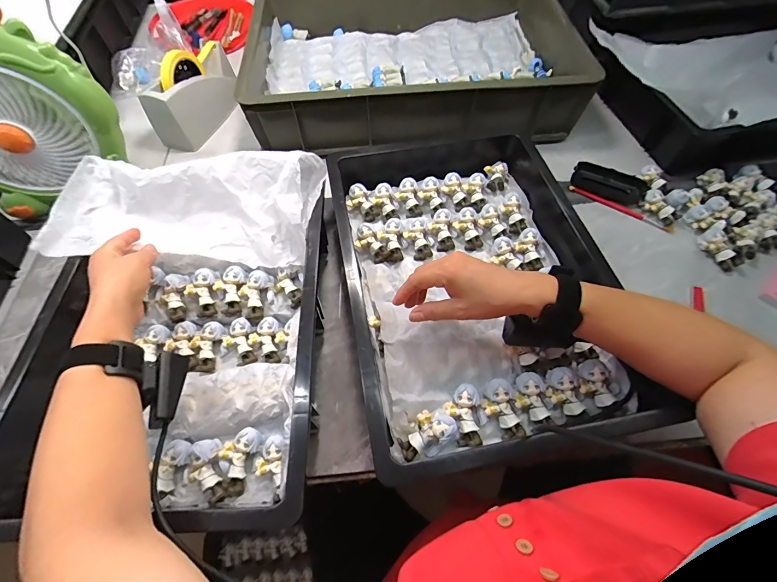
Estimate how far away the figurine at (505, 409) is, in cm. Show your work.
Opposite edges: (493, 379), (510, 438)
Real size ≈ 6.7 cm
Apparent size = √((510 - 493)² + (438 - 379)²) = 61 px
Focal length ≈ 360 px
Distance = focal length × real size / apparent size = 360 × 6.7 / 61 = 39.5 cm
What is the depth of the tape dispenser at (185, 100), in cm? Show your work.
Opposite edges: (179, 51), (179, 151)
Real size ≈ 18.9 cm
Apparent size = 151 - 51 = 100 px
Distance = focal length × real size / apparent size = 360 × 18.9 / 100 = 68.0 cm
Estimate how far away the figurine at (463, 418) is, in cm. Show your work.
Opposite edges: (462, 383), (464, 446)
Real size ≈ 6.8 cm
Apparent size = √((464 - 462)² + (446 - 383)²) = 63 px
Distance = focal length × real size / apparent size = 360 × 6.8 / 63 = 38.9 cm
